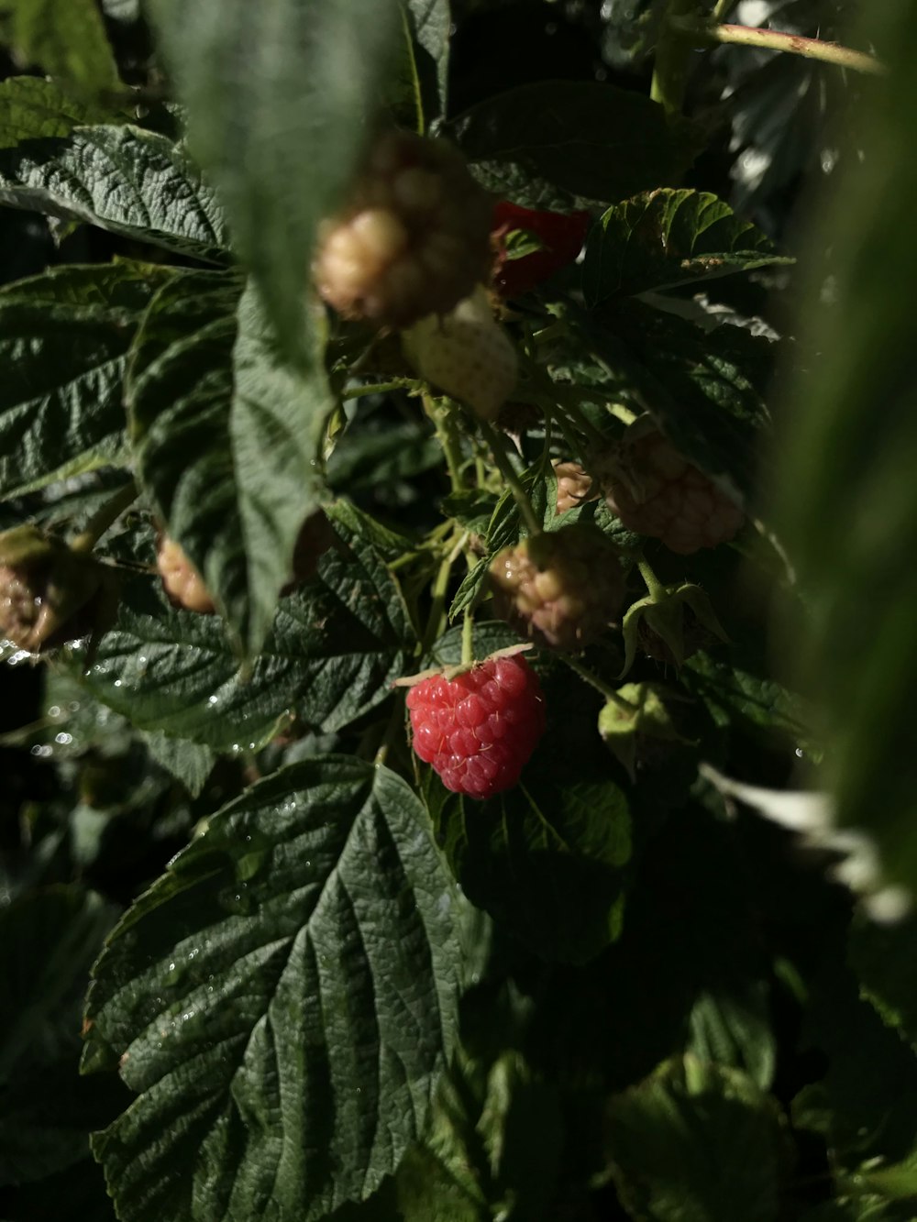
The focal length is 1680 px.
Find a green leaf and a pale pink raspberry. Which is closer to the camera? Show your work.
Green leaf: pixel (226, 444), depth ~ 20.0 cm
Pale pink raspberry: pixel (668, 496), depth ~ 23.5 cm
Compare the depths: 20.0 < 23.5
Closer to the camera: green leaf
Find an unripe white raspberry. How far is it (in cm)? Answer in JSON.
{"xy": [466, 355], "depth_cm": 21.2}
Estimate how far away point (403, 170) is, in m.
0.194
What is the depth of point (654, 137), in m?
0.271
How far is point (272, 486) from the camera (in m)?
0.194
